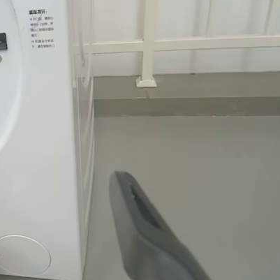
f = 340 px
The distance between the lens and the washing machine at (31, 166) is 47.2 cm.
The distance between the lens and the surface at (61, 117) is 43.5 cm.
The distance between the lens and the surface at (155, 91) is 126.3 cm.
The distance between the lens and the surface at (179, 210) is 82.9 cm.
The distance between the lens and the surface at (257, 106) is 126.0 cm.
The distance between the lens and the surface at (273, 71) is 144.7 cm.
